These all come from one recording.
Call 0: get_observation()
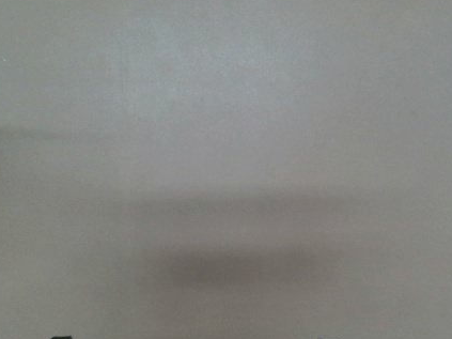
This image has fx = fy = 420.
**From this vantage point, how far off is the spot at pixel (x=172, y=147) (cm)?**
around 54.2 centimeters

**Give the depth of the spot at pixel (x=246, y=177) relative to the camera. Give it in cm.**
around 54.8 centimeters

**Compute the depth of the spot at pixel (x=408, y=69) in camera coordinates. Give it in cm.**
around 53.8 centimeters

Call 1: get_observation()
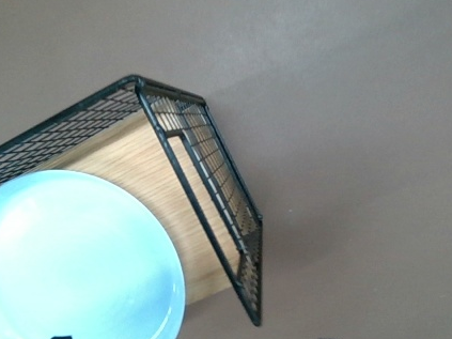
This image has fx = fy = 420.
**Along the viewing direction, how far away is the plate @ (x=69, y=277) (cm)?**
around 33.8 centimeters

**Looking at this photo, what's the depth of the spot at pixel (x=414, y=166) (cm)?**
around 45.6 centimeters

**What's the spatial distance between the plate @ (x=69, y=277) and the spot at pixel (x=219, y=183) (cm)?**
around 14.8 centimeters

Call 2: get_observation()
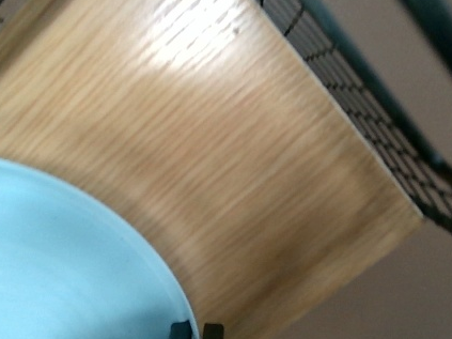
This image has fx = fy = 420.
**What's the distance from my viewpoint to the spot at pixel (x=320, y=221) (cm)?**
around 15.4 centimeters

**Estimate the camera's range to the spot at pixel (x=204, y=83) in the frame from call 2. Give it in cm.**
around 14.6 centimeters

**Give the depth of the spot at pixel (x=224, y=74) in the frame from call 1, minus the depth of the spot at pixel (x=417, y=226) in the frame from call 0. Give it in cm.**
-9.8 centimeters

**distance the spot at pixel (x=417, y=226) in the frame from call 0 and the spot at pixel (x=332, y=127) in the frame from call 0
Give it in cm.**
around 18.2 centimeters

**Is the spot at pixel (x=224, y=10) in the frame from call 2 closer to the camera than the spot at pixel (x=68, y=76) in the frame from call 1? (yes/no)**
yes

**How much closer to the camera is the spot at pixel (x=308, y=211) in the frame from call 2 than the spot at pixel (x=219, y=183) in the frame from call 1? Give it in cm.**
17.7 centimeters

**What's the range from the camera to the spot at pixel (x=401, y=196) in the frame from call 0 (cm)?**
around 55.5 centimeters

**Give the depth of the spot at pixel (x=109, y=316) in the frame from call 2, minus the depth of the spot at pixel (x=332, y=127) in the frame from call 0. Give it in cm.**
-38.3 centimeters

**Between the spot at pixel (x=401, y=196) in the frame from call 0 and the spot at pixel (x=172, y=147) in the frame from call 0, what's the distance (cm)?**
around 31.3 centimeters

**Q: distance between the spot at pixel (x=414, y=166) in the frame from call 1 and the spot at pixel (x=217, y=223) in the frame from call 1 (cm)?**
around 25.8 centimeters

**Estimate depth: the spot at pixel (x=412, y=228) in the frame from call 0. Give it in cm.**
around 56.0 centimeters

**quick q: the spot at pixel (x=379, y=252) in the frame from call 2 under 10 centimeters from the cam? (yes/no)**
no

